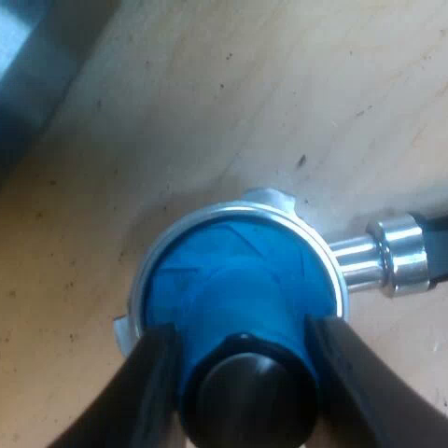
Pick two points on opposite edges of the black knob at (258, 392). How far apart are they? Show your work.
Actual size ≈ 2.1 cm
Endpoints: (187, 392), (315, 392)
Size in pixels = 315 − 187 = 128 px
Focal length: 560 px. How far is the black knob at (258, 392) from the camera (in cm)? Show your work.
Distance = focal length × actual size ÷ size in pixels = 560 × 2.1 ÷ 128 = 9.2 cm
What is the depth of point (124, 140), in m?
0.177
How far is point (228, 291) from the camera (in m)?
0.113
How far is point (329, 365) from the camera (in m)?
0.093
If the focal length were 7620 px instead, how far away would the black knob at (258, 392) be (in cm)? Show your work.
Distance = focal length × actual size ÷ size in pixels = 7620 × 2.1 ÷ 128 = 125.0 cm
